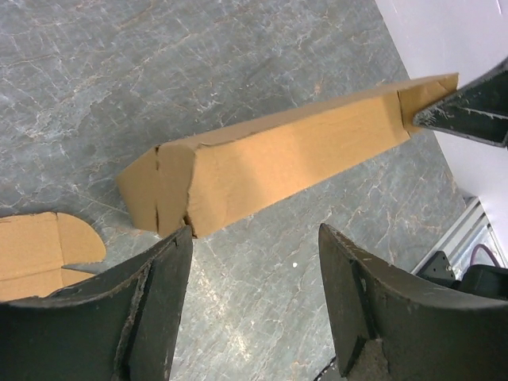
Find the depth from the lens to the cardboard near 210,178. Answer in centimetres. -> About 19.4 cm from the camera.
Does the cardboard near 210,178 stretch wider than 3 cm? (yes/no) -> Yes.
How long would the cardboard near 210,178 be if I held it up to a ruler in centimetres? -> It's 30.8 cm long.
